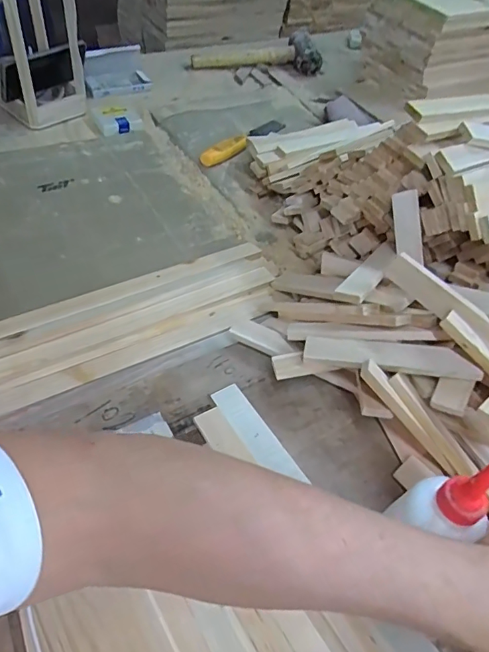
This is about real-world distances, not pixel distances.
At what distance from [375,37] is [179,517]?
3.505 ft

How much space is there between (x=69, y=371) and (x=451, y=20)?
838 millimetres

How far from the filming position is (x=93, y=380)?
1.653 ft

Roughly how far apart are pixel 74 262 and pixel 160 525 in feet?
1.666

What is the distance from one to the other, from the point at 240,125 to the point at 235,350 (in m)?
0.521

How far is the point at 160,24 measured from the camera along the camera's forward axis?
149.9 cm

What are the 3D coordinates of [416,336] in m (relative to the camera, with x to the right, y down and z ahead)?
(0.160, 0.010, 0.440)

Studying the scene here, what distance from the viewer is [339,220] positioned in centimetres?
59.0

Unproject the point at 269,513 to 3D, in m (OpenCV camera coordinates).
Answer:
(0.011, 0.085, 0.216)

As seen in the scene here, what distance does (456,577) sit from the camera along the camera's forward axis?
0.239 meters

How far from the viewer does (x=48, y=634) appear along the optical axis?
0.316 metres

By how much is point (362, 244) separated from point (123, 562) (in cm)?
49.3

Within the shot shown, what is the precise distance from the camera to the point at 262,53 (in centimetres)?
104.5

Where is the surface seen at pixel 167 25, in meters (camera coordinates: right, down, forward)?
(-0.236, -0.917, 1.443)

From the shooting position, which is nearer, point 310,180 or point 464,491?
point 464,491

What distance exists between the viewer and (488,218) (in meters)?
0.462

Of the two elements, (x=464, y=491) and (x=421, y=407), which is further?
(x=421, y=407)

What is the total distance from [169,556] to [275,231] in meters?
0.555

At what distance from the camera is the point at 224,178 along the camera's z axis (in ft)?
2.520

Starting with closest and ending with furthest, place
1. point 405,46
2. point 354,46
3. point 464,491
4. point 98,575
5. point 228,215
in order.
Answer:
point 98,575 < point 464,491 < point 228,215 < point 405,46 < point 354,46

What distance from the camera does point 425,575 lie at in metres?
0.232

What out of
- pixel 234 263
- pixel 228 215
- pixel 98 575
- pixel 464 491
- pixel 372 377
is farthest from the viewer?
pixel 228 215

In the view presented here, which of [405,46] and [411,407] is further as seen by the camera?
[405,46]
